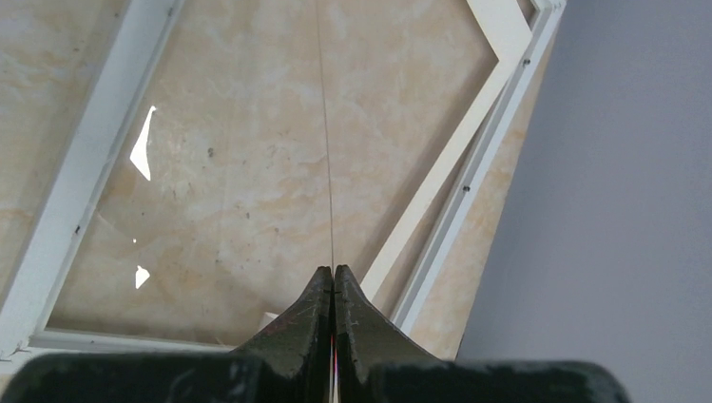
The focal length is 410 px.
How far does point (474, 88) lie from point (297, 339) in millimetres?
394

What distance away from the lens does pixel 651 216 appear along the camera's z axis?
0.459m

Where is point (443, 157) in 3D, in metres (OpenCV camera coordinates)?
(0.089, -0.045, 0.424)

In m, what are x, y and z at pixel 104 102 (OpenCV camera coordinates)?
(-0.131, -0.052, 0.209)

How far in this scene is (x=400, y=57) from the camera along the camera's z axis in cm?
35.3

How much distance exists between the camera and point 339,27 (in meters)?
0.310

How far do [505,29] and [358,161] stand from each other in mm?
214

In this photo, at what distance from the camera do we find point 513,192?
0.576 metres

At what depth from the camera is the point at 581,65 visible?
20.50 inches

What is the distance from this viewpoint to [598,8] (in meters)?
0.510

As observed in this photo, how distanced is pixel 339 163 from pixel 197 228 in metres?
0.126

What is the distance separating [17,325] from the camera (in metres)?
0.213

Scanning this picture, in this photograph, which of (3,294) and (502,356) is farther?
(502,356)

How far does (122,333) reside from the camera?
0.274 metres

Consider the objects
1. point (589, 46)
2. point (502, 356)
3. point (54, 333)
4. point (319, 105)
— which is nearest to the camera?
point (54, 333)

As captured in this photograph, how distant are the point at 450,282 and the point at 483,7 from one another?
11.89 inches

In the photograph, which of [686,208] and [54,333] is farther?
[686,208]

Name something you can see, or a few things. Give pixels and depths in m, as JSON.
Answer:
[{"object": "flat white mat", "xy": [502, 17], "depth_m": 0.417}]
